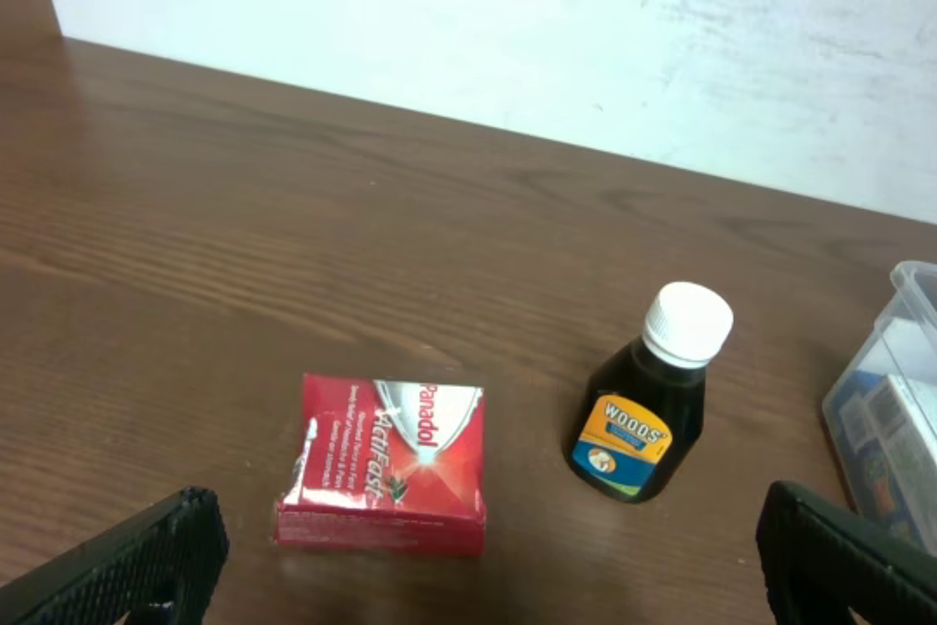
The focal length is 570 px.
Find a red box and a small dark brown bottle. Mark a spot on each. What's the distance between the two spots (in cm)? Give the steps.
Red box: pixel (387, 476), depth ≈ 23.3 cm
Small dark brown bottle: pixel (638, 429), depth ≈ 24.4 cm
Difference in the image plane ≈ 10.8 cm
Depth difference = 24.4 - 23.3 = 1.1 cm
Straight-line distance = sqrt(difference in the image plane^2 + depth difference^2) = sqrt(10.8^2 + 1.1^2) = 10.9 cm
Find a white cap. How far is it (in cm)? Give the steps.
Location: (688, 322)
Opposite edges: (669, 360), (706, 287)
Apparent size = sqrt((706 - 669)^2 + (360 - 287)^2) = 82 px
Real size ≈ 3.3 cm
Depth = focal length * real size / apparent size = 570 * 3.3 / 82 = 22.9 cm
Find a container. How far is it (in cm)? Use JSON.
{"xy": [929, 399], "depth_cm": 27.6}
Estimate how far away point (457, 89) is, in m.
0.575
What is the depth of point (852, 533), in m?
0.074
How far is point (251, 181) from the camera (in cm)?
44.8
